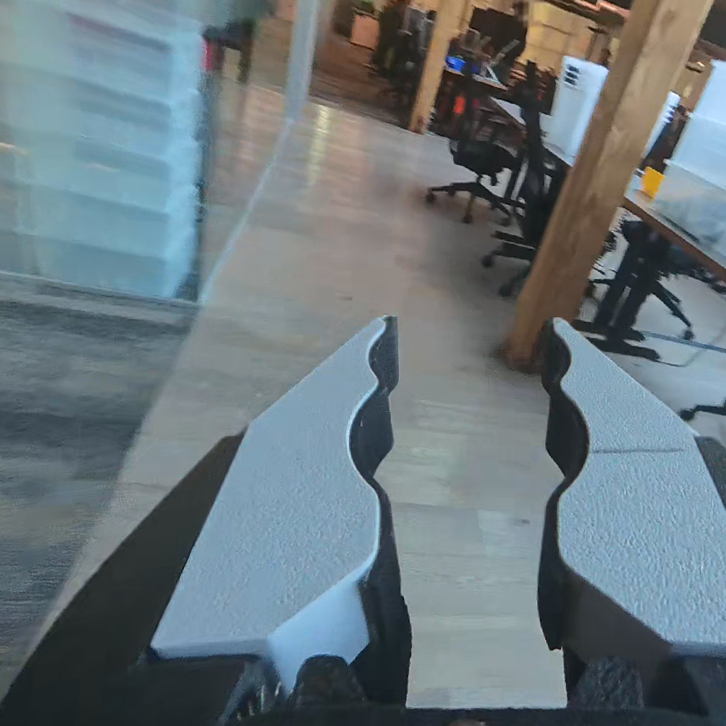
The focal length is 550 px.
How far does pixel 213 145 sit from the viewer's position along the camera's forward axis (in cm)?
290.1

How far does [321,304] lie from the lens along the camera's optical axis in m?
2.427

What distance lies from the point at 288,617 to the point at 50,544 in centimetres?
141.4

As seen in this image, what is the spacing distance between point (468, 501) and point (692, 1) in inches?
65.66

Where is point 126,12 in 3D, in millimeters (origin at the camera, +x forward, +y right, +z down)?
(1743, -625, -987)

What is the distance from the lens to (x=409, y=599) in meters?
1.281

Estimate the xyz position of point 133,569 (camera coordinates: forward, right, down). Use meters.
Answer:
(0.079, -0.028, 0.027)

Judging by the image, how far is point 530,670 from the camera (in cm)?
116.0

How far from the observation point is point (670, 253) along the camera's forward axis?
235.7cm

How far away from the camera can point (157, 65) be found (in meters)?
1.811

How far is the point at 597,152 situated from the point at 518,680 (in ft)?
5.379

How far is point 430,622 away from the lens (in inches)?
48.69

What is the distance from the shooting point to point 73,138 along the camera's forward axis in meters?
1.927

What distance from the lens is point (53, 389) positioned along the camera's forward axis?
5.604 feet

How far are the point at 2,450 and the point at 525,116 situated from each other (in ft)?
8.086

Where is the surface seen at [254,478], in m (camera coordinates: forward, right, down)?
(0.091, -0.015, 0.018)
